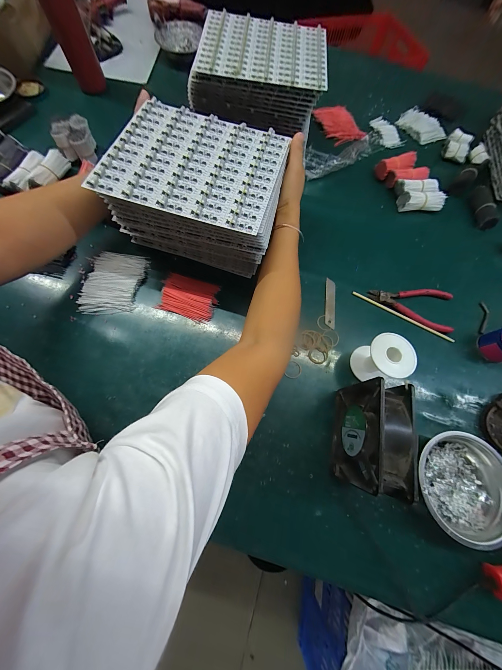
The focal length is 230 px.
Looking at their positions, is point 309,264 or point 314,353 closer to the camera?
point 314,353

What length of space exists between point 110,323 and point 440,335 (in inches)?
22.22

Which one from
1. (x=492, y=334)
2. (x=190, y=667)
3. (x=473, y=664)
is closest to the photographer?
(x=492, y=334)

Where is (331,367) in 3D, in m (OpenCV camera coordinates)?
(0.132, 0.053, 0.382)

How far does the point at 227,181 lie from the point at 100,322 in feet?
0.975

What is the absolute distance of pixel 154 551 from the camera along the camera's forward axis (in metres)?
0.111

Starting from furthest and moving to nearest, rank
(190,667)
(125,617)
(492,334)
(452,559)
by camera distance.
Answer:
(190,667) → (492,334) → (452,559) → (125,617)

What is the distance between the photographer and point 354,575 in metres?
0.291

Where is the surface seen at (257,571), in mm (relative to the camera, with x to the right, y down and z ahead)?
(23, 853, 847)

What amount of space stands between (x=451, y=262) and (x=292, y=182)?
0.361 m

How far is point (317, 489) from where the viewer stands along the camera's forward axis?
0.324m

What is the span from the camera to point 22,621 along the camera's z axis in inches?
2.89

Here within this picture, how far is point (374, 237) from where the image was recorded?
18.91 inches

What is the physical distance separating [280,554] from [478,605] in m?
0.245

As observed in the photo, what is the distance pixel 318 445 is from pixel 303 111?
584 mm

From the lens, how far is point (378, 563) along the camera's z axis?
11.71 inches

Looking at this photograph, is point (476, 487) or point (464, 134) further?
point (464, 134)

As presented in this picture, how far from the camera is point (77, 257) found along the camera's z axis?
1.397 ft

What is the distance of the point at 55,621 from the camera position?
77 mm

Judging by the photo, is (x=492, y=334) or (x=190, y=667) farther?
(x=190, y=667)

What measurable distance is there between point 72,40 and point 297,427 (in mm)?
909

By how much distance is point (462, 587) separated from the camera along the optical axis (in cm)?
29.1

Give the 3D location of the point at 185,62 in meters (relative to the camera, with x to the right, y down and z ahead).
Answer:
(-0.158, -0.653, 0.561)
